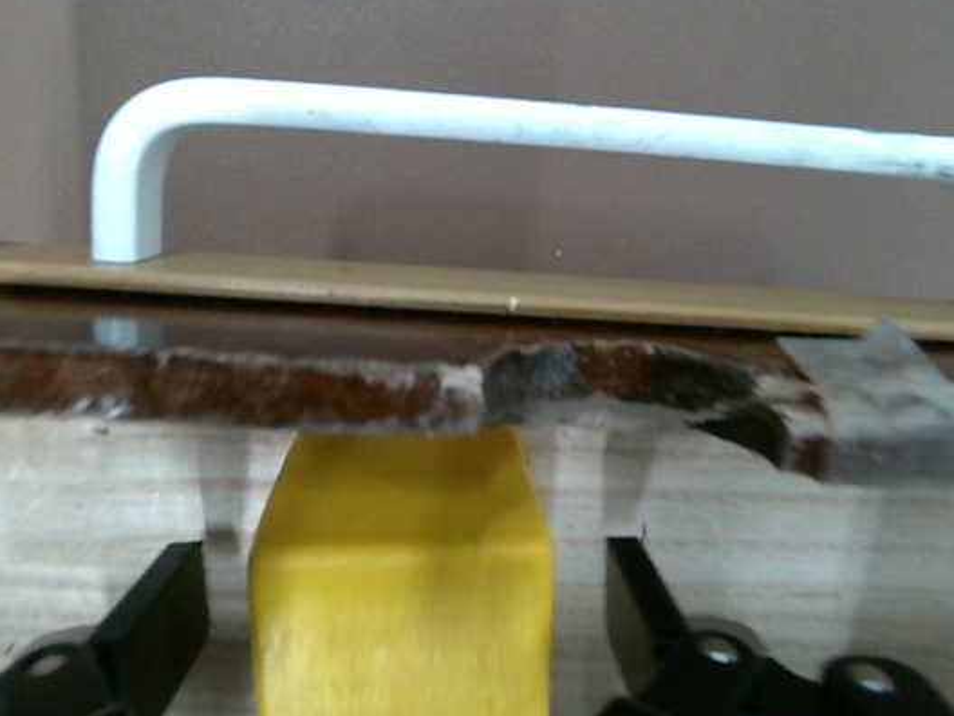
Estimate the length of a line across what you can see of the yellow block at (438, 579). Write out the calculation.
Real size ≈ 4.6 cm
Edge pixels: (250, 579), (551, 579)
Apparent size = 551 - 250 = 301 px
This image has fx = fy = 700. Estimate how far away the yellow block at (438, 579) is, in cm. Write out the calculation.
Depth = focal length * real size / apparent size = 700 * 4.6 / 301 = 10.7 cm
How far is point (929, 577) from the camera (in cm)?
17.2
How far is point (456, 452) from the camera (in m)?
0.13
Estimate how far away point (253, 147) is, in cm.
25.3
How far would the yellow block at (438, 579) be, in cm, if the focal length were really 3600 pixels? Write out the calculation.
Depth = focal length * real size / apparent size = 3600 * 4.6 / 301 = 55.0 cm
